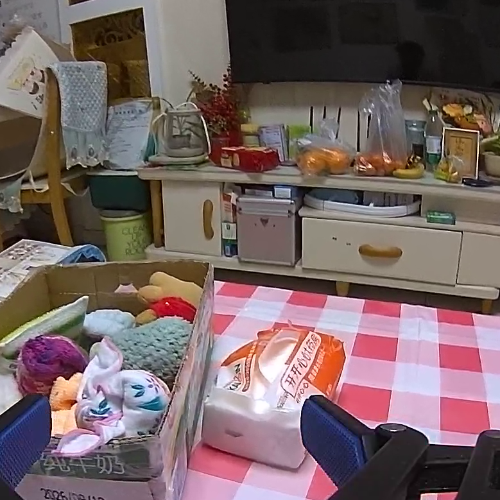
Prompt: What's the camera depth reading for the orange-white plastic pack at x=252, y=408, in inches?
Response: 14.1 inches.

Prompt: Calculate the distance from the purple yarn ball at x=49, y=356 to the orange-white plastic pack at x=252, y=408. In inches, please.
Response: 6.3 inches.

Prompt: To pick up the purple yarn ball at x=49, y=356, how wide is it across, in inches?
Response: 1.4 inches.

